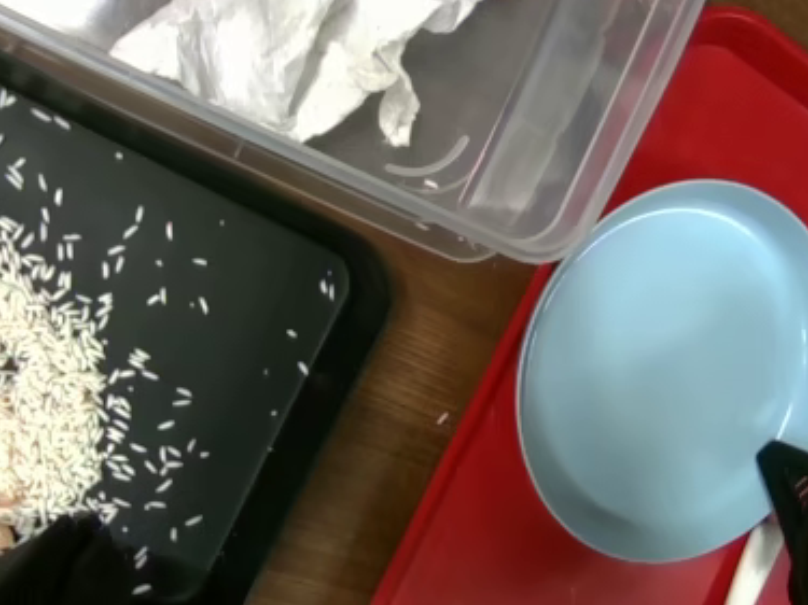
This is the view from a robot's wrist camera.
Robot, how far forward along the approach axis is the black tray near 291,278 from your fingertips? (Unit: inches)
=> About 7.6 in
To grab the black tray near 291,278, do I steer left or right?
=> Left
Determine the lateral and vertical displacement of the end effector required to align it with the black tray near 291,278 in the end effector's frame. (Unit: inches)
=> 2.7 in to the left / 1.8 in down
